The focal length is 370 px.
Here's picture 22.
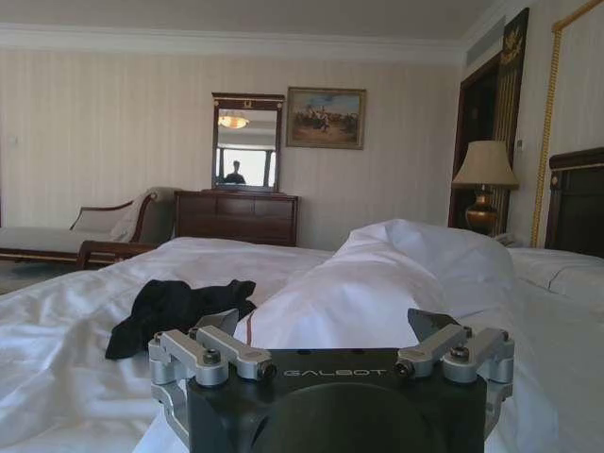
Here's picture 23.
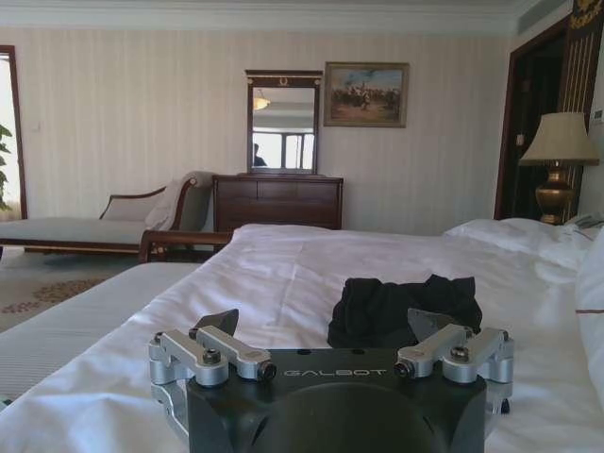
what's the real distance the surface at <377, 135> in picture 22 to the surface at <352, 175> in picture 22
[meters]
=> 0.47
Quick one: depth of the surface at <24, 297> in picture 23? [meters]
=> 2.49
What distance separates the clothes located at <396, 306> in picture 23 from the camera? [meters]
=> 0.58
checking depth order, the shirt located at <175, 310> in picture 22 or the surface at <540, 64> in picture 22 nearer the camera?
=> shirt located at <175, 310> in picture 22
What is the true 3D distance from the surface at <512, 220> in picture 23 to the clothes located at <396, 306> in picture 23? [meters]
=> 1.56
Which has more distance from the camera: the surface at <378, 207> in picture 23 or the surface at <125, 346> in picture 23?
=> surface at <378, 207> in picture 23
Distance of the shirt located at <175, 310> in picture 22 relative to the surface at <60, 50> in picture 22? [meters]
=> 4.29
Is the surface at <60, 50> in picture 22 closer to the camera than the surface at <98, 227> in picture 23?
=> No
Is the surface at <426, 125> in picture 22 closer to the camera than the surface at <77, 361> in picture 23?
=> No
